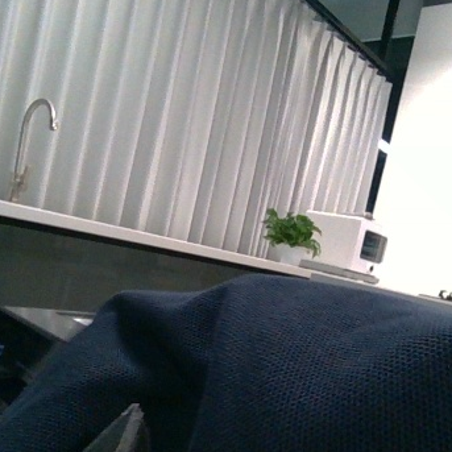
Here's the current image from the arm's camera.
need to line up on the clothes at x=351, y=357, how much each way
Tell me briefly.
=> Shift 0.8 centimetres right and 2.1 centimetres up.
Work out how far the clothes at x=351, y=357 is from the camera's viewpoint. Tell me briefly.
=> It's roughly 8.1 centimetres from the lens.
